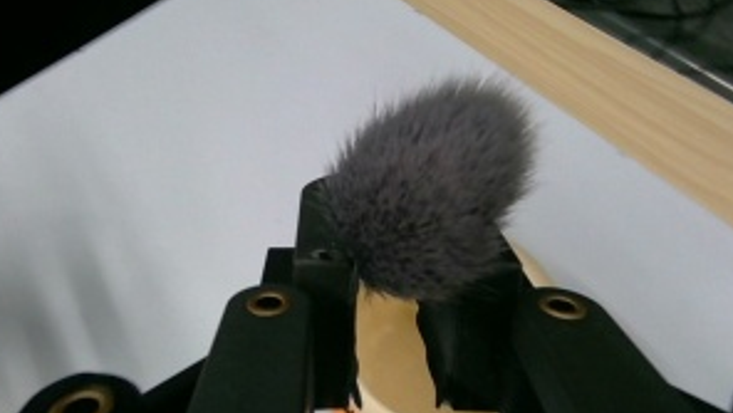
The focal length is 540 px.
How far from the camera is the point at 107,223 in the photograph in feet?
1.264

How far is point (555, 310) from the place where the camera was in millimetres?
76

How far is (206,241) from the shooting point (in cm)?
36.6

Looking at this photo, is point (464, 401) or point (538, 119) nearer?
point (464, 401)

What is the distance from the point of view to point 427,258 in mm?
81

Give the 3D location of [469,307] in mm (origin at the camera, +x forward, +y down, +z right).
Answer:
(80, 15, 15)

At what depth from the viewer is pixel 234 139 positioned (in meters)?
0.408

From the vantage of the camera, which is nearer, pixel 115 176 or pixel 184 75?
pixel 115 176

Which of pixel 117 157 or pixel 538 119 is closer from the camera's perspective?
pixel 538 119

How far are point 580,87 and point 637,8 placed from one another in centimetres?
115.8

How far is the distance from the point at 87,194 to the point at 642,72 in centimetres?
43.3

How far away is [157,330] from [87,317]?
5.4cm

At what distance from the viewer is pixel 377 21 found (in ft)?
1.472

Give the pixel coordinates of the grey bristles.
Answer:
(432, 184)

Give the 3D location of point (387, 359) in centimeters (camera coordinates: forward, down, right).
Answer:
(21.2, 5.9, 0.8)

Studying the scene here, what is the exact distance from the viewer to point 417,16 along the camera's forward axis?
445 millimetres

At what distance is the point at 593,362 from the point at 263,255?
1.004 ft

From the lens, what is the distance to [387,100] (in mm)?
405
